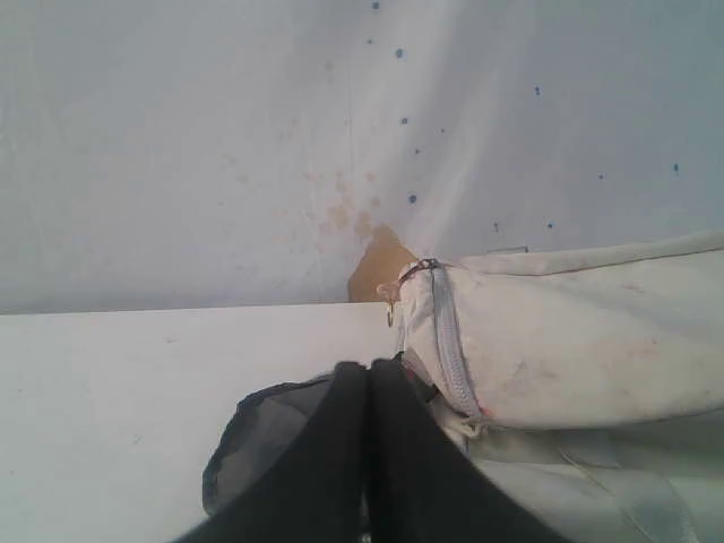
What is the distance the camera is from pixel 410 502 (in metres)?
0.068

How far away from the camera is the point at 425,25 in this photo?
662 mm

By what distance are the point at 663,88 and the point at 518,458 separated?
0.511m

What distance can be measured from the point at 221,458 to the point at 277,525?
0.436 metres

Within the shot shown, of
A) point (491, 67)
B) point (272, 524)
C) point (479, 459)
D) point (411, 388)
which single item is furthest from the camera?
point (491, 67)

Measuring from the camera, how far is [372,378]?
104 mm

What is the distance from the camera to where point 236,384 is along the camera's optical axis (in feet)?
1.890

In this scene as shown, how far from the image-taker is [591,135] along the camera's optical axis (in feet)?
2.341

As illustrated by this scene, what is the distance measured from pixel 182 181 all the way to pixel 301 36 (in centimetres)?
24.3

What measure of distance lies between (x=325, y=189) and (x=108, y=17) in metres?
0.325

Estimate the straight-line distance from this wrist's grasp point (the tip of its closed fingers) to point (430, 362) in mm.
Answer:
364

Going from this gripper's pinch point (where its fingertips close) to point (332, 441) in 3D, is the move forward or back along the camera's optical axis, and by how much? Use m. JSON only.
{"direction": "back", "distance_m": 0.038}

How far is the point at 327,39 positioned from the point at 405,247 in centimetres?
29.1

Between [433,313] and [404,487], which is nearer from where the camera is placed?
[404,487]

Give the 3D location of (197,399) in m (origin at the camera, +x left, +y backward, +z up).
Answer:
(0.161, -0.552, -0.152)

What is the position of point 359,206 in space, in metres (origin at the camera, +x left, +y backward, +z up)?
(0.002, -0.753, 0.053)

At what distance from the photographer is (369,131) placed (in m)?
0.712

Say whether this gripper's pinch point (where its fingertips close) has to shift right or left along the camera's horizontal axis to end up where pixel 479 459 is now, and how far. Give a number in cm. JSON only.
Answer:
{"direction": "right", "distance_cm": 8.7}

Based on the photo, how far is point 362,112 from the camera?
27.65 inches

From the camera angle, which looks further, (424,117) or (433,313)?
(424,117)

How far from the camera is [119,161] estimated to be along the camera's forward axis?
2.378 feet

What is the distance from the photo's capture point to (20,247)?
77.0 cm

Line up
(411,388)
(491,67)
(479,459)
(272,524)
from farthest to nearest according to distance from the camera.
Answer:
(491,67) → (479,459) → (411,388) → (272,524)

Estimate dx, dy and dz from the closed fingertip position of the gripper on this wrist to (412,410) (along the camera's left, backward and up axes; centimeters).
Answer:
(-0.7, 2.7, 0.5)

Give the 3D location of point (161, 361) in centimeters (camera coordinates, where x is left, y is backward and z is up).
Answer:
(22.4, -62.8, -13.0)

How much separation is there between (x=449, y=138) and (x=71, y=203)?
1.662 feet

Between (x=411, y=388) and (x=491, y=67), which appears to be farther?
(x=491, y=67)
